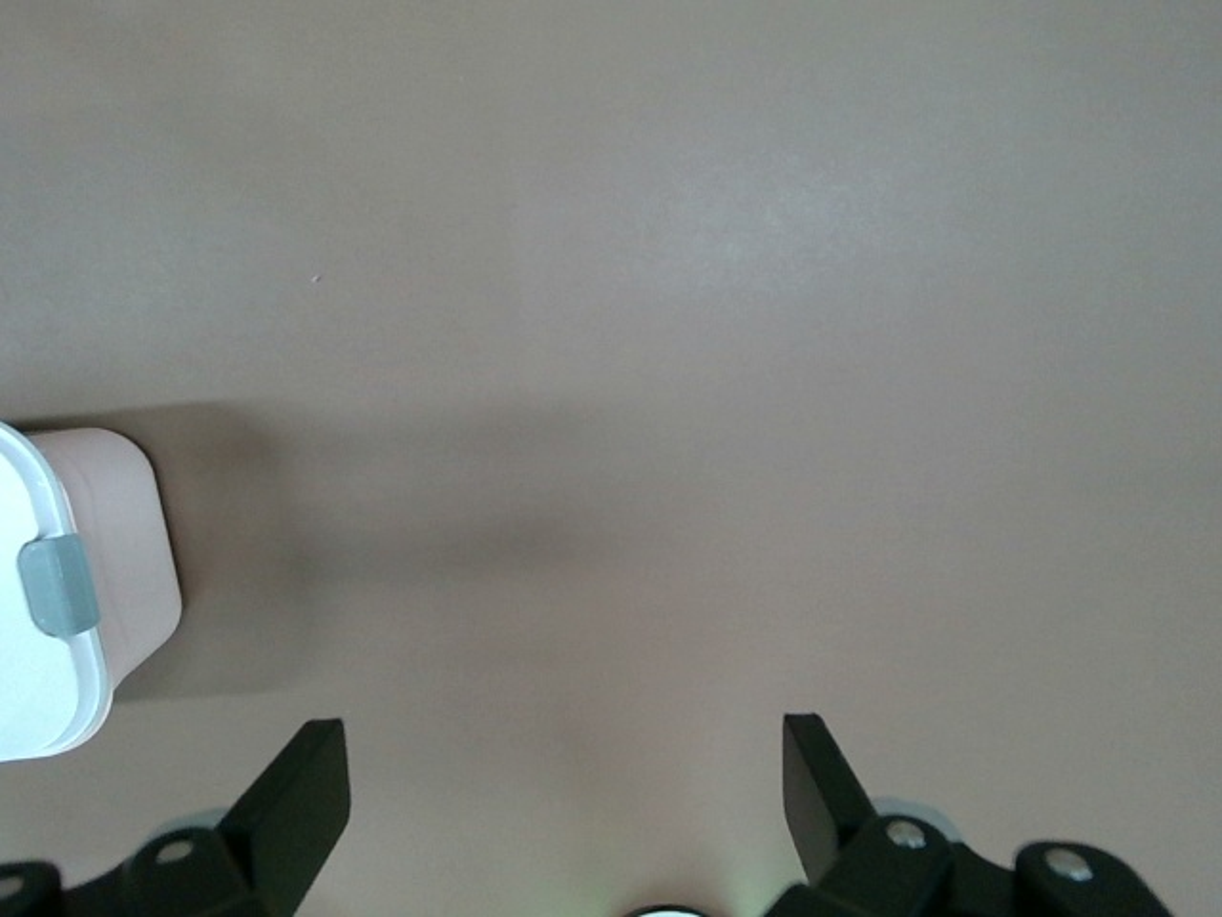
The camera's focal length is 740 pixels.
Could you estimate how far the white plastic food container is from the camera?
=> 48.9 cm
